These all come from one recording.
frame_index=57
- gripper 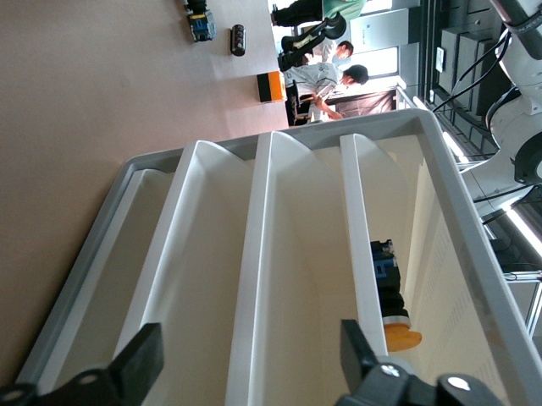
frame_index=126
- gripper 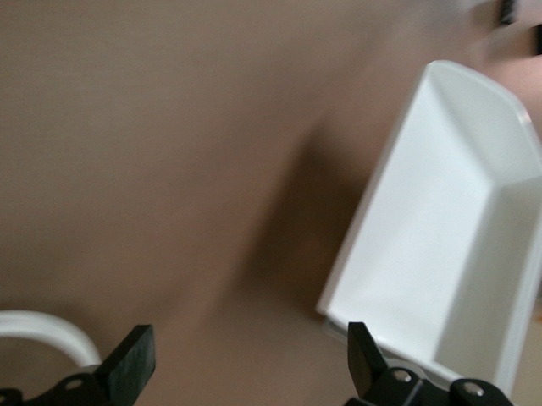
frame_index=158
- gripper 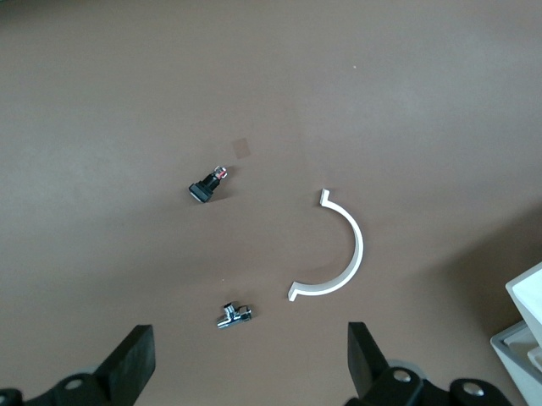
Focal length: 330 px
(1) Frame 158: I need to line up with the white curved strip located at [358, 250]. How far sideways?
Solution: Right 14.8 centimeters
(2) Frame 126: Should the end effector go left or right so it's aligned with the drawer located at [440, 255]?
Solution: Right
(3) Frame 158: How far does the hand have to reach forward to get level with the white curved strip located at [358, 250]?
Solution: 36.8 centimeters
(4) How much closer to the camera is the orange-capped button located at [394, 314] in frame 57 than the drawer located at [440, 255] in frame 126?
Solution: 13.3 centimeters
